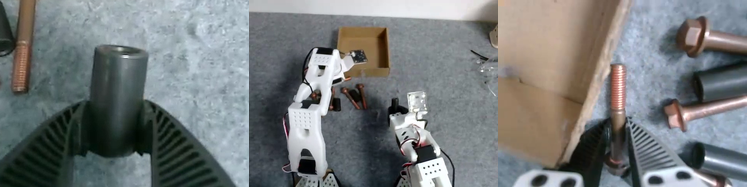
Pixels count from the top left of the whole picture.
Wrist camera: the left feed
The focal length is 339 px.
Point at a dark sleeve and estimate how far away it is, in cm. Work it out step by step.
Location: (118, 79)
Edge pixels: (89, 98), (142, 104)
Size in the image = sqrt((142 - 89)^2 + (104 - 98)^2) = 53 px
Actual size: about 1.9 cm
Distance = focal length * actual size / size in the image = 339 * 1.9 / 53 = 12.2 cm
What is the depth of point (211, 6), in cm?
21.2
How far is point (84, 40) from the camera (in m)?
0.209
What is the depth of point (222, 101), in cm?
18.3
